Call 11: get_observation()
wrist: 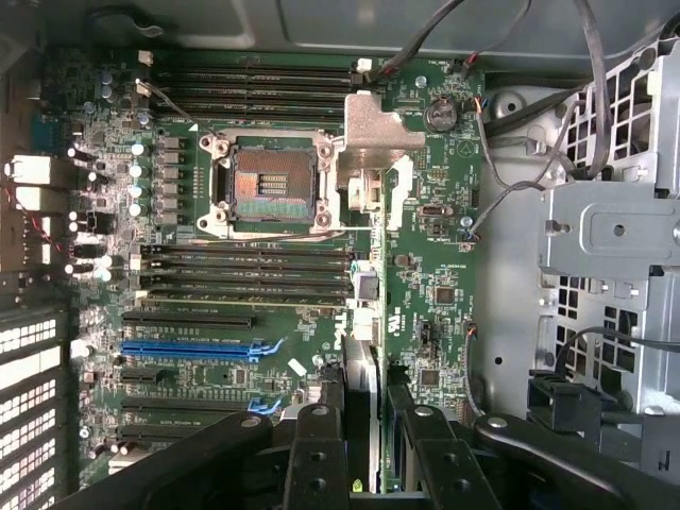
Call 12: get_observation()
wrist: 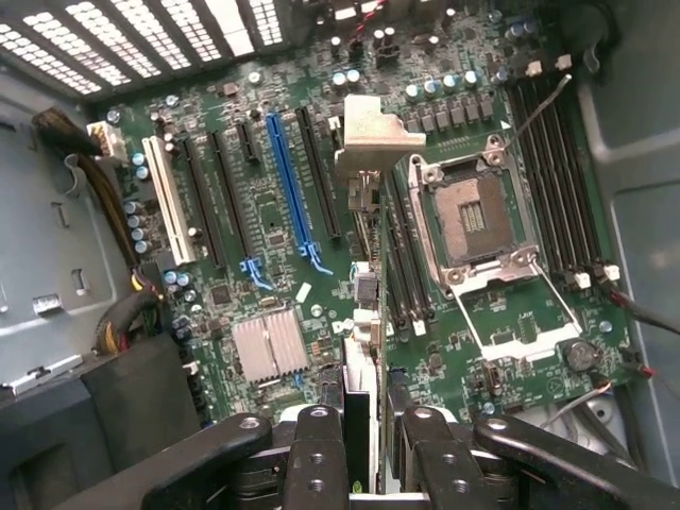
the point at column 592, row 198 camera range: 29.0 centimeters.
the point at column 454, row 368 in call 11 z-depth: 29.4 centimeters.
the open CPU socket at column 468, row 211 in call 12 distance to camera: 28.9 centimeters.
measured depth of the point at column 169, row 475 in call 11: 8.0 centimeters.
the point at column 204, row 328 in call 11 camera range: 29.0 centimeters.
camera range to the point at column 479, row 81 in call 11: 28.7 centimeters.
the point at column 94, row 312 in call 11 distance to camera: 29.3 centimeters.
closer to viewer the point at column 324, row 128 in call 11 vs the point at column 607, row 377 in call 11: The point at column 607, row 377 in call 11.
